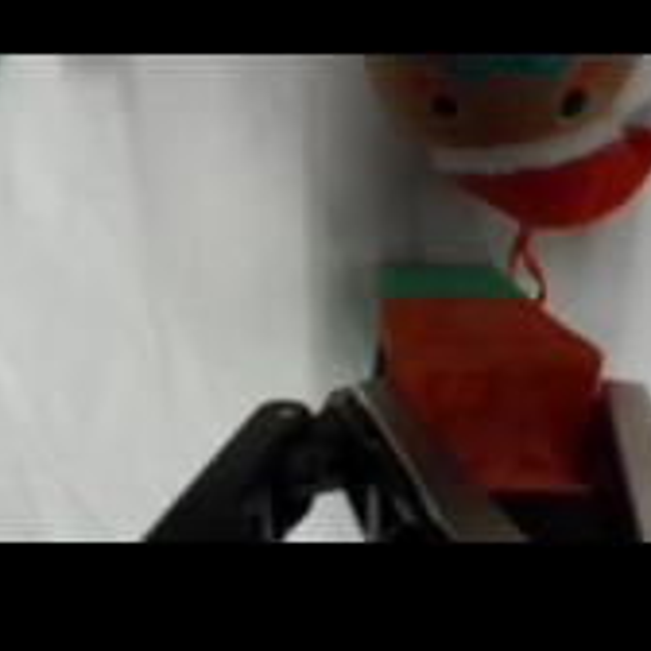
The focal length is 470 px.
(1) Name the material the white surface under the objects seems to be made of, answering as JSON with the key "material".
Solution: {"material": "fabric"}
(2) From the camera, how far is point (598, 87) in cm? Use a full sentence.
Solution: The depth of point (598, 87) is 12.6 centimetres.
(3) What is the true 3D distance from the green cube at (439, 280) to the red cube at (490, 385) in cm? Use a full sentence.
Solution: The actual distance between the green cube at (439, 280) and the red cube at (490, 385) is close to 9.5 centimetres.
(4) Please report the distance between the lens and the green cube at (439, 280). Report lengths in cm. Use a full sentence.
Solution: Seen from the camera, the green cube at (439, 280) lies at a depth of 19.4 centimetres.
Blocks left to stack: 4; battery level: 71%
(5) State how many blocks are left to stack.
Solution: 4 blocks
(6) What's the camera's distance to the red cube at (490, 385) in cm? Use a full sentence.
Solution: The red cube at (490, 385) sits 10.6 centimetres from the camera.
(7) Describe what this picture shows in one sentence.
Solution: A gripper holds a red block next to a green one on a white cloth, with a brown-faced plush toy in red and white near the top right.
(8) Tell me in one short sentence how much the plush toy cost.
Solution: I can't tell the toy's price from a photo.
